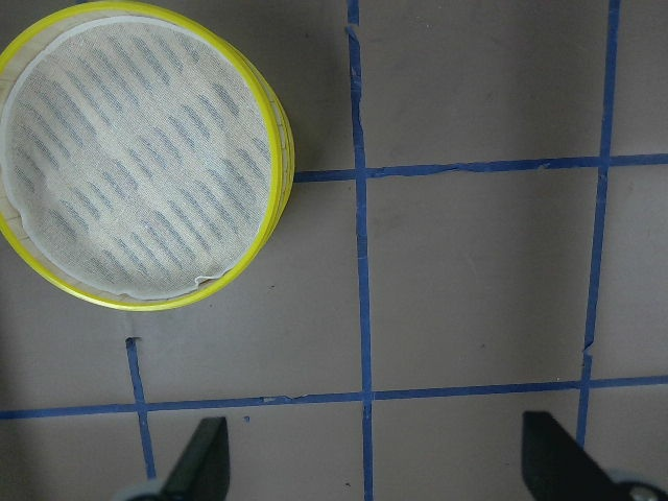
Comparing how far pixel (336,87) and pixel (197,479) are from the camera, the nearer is pixel (197,479).
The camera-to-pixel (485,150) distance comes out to 46.7 cm.
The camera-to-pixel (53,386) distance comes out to 52.1 cm.
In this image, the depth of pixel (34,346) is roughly 50.9 cm.
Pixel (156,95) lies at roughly 36.9 cm from the camera.
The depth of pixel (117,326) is 50.5 cm.
